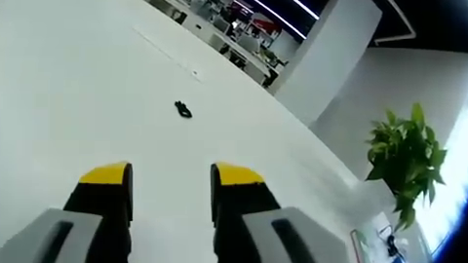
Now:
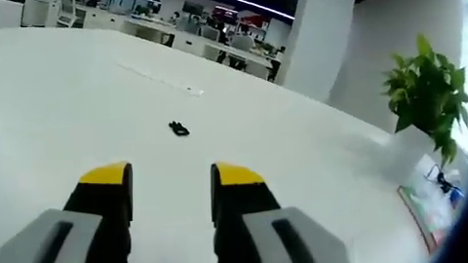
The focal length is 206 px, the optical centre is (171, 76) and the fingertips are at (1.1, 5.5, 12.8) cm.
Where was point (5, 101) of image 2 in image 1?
[21, 40]
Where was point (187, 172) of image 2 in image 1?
[187, 159]
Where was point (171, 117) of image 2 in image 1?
[176, 96]
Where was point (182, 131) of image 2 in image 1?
[186, 112]
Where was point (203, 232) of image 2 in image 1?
[201, 231]
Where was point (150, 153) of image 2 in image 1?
[153, 135]
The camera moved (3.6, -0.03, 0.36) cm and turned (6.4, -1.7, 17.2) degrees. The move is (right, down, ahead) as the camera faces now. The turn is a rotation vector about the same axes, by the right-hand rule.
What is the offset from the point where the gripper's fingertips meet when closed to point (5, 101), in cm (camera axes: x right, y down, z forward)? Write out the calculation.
Same point in image 1: (21, 40)
Lens distortion: too large to triangulate
Depth ≈ 21.3 cm
Right of the camera ≈ -22.9 cm
Down from the camera ≈ 3.5 cm
From the fingertips = (right, down, depth) − fingertips = (-22.9, 3.5, 21.3) − (1.1, 5.5, 12.8) = (-24.0, -2.0, 8.5) cm
Between the fingers? no
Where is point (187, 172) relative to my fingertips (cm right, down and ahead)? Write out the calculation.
Same point in image 1: (187, 159)
Lens distortion: small
With the camera's turn undone = (187, 159) rotated by (-6.4, 1.7, -17.2) degrees = (223, 177)
Shift in x = 223 − 187 = 36 px
Pixels from centre = 223 − 171 = 52 px
Depth = (focal length × move right − pixels from centre × move ahead) / shift = (206 × 3.6 − 52 × 0.36) / 36 = (741.6 − 18.72) / 36 = 722.88 / 36 = 20.1 cm
Right of the camera ≈ 1.7 cm
Down from the camera ≈ 10.2 cm
From the fingertips = (right, down, depth) − fingertips = (1.7, 10.2, 20.1) − (1.1, 5.5, 12.8) = (0.6, 4.7, 7.3) cm
Between the fingers? no
